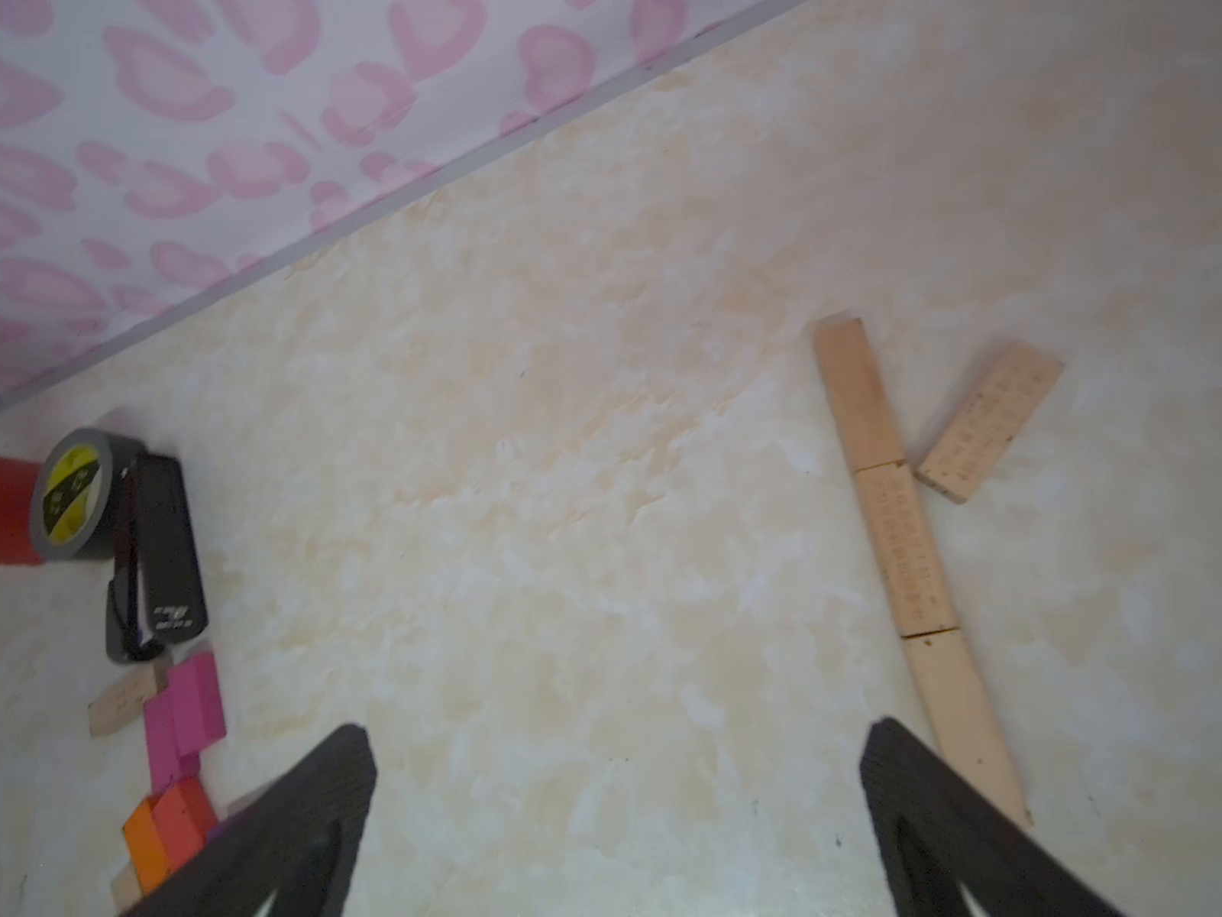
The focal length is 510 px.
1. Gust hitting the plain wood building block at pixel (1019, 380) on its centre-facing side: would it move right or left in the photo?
right
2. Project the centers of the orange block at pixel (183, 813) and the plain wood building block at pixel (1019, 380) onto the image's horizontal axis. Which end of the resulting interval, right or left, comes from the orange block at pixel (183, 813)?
left
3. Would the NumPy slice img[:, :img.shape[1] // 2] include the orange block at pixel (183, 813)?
yes
